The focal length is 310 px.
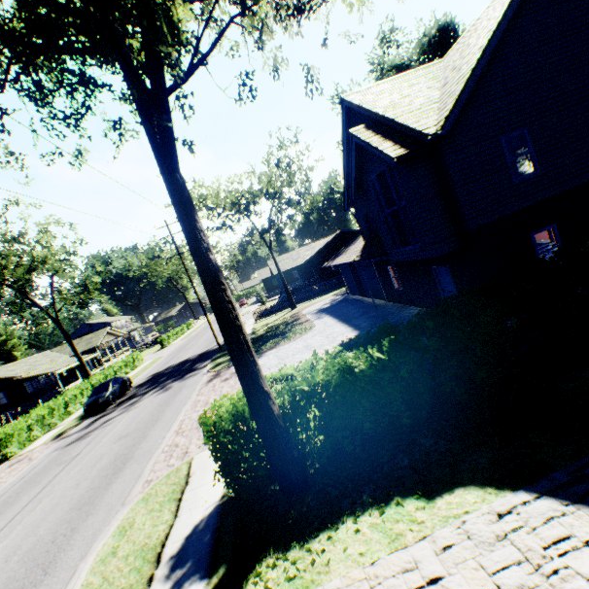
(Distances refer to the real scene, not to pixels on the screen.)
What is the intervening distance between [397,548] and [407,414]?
9.37 ft

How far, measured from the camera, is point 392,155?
10.6 metres

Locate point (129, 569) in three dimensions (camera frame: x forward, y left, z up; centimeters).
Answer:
(635, 340, -567)

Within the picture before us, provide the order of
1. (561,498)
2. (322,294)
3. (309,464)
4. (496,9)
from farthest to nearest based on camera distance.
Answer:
(322,294) > (496,9) > (309,464) > (561,498)

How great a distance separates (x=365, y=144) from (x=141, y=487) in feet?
46.2

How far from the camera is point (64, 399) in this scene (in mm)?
25109

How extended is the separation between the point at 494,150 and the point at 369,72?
126 feet

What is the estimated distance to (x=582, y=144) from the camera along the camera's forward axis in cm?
1114

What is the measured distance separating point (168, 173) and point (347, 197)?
1508 centimetres

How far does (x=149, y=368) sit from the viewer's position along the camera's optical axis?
33.7 metres

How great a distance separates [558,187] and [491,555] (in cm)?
1216

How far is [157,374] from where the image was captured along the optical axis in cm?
2851

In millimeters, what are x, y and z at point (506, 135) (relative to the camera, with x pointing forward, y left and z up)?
(10807, -7340, 5491)

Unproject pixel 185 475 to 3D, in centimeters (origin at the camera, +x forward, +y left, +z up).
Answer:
(910, 322, -534)

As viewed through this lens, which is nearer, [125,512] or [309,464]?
[309,464]

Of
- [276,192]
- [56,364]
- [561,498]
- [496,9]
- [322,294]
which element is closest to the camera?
[561,498]

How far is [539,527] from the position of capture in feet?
14.1

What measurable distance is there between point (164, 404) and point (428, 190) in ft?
56.1

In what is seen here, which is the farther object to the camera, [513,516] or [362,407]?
[362,407]

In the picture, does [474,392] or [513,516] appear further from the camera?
[474,392]

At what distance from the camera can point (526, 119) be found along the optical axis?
35.7ft

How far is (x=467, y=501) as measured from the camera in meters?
5.07

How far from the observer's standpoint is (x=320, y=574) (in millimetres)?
4829
